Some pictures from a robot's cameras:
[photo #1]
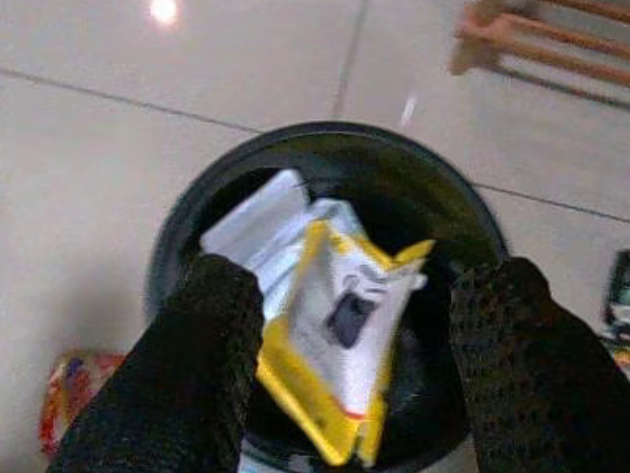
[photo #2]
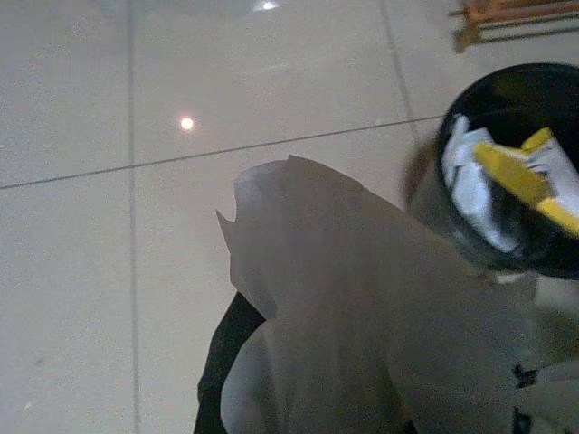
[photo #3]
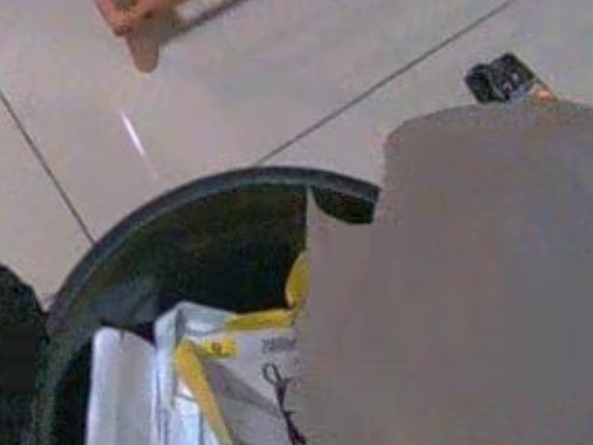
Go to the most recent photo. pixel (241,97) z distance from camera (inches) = 29.1
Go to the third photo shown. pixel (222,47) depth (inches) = 29.7
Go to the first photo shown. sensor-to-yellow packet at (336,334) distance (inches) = 19.1
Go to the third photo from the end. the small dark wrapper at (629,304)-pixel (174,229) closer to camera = pixel (174,229)
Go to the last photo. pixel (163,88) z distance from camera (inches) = 29.3
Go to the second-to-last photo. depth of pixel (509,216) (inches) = 19.9
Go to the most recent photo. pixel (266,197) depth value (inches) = 18.4
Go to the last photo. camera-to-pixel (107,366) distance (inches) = 18.7
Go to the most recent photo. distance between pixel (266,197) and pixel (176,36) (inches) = 13.4
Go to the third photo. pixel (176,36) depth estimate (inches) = 29.9
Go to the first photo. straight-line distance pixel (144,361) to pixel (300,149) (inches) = 16.5
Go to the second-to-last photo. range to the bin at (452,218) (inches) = 15.9
